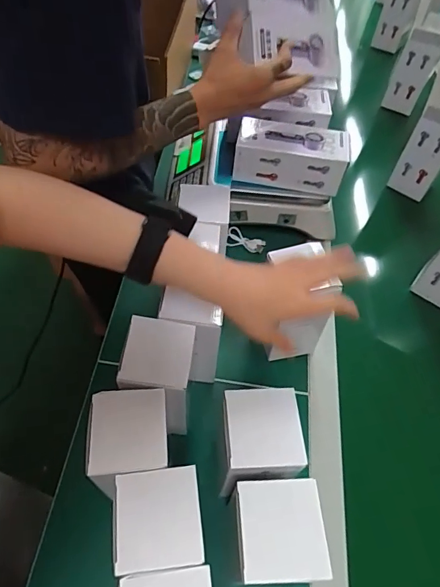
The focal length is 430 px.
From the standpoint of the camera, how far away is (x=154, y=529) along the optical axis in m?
0.369

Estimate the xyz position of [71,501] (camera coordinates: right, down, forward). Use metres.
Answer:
(-0.174, 0.237, 0.517)

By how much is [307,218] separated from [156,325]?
0.352 meters

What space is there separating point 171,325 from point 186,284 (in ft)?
0.268

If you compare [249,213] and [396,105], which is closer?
[249,213]

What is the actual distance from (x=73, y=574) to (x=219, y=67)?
1.986 ft

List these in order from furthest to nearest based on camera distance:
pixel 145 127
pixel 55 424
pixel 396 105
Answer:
1. pixel 55 424
2. pixel 396 105
3. pixel 145 127

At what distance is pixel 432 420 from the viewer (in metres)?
0.732

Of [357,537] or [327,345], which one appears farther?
[357,537]

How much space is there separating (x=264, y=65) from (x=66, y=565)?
0.619 metres

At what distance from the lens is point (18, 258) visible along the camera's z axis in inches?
59.54

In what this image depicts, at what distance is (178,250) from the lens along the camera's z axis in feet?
1.232

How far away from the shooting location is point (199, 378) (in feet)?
1.939

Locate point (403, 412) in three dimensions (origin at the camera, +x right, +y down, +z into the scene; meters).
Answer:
(0.304, 0.192, 0.752)

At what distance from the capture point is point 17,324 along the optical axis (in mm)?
1582

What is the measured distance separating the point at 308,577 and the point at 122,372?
9.03 inches

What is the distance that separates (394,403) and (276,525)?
45.2 centimetres

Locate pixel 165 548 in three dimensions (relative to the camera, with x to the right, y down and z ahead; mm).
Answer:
(-45, 200, 363)

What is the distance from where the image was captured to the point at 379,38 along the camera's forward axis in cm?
112.5

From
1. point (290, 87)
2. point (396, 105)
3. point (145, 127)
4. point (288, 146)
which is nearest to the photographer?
point (145, 127)

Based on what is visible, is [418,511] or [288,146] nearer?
[288,146]

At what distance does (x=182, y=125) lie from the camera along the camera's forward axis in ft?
1.642

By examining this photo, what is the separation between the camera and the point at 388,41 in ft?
3.663
